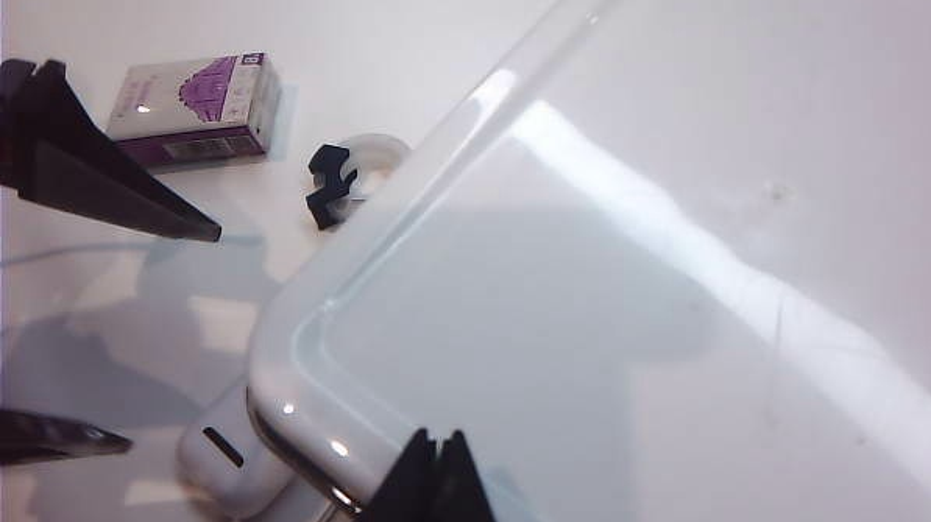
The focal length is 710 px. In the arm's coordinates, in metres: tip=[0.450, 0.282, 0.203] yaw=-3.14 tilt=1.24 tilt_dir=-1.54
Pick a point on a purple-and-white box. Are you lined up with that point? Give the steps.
Purple-and-white box: pixel (198, 109)
Spot straight below the gripper: (452, 486)
Offset right in the image ≈ -0.162 m
Offset up in the image ≈ 0.219 m
Image right, in the arm's axes = (cos(yaw), sin(yaw)) = (cos(-3.14), sin(-3.14)) = (-1.000, -0.002)
Image up, in the arm's axes = (-sin(yaw), cos(yaw)) = (0.002, -1.000)
Move = offset right × image right + offset up × image up = -0.162 × (-1.000, -0.002) + 0.219 × (0.002, -1.000) = (0.162, -0.219) m
Goal = tip + move = (0.450, 0.282) + (0.162, -0.219) = (0.612, 0.063) m
Distance to move = √(0.162² + (-0.219)²) = 0.272 m
Lined up (within 0.02 m)? 0.272 ≥ 0.02, so no
